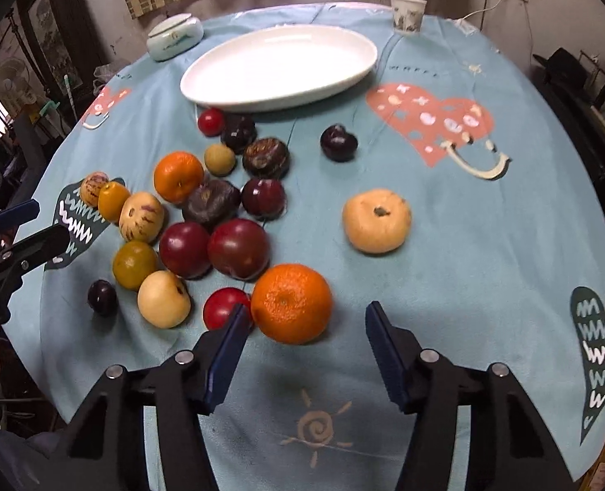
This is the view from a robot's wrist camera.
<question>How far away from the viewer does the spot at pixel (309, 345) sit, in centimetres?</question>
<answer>14.9cm</answer>
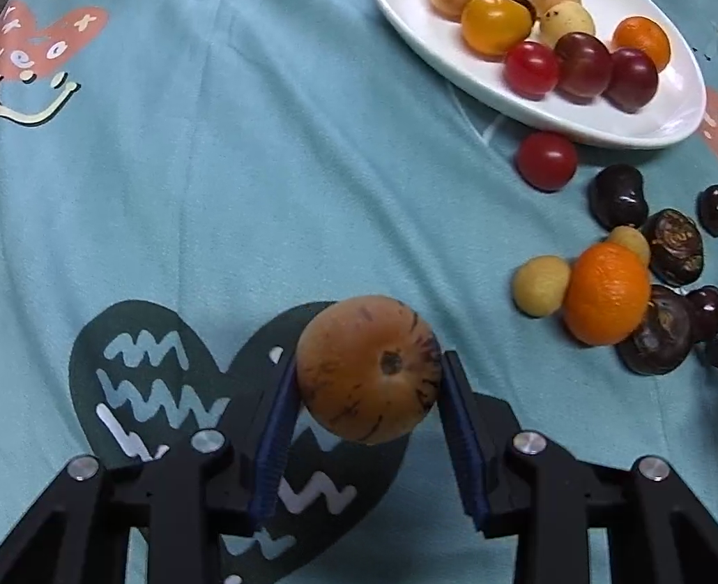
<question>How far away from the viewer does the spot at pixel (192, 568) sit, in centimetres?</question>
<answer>4.8cm</answer>
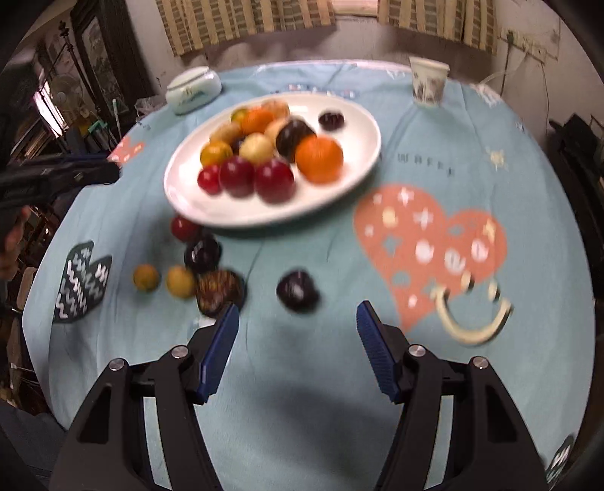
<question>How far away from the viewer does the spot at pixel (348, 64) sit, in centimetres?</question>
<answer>42.0cm</answer>
